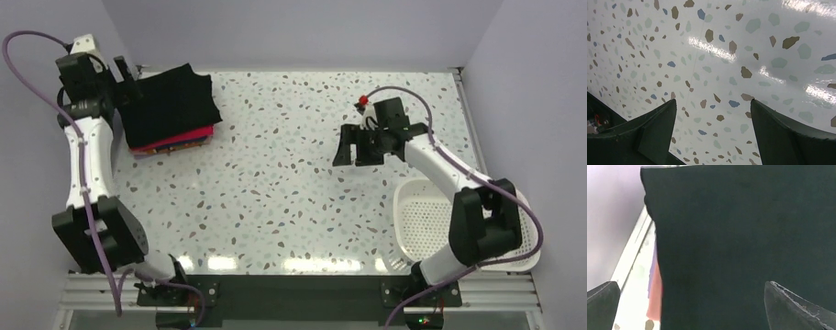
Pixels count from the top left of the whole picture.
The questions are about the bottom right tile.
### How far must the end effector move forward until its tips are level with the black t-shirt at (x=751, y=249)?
11.9 centimeters

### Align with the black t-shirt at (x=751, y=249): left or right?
right

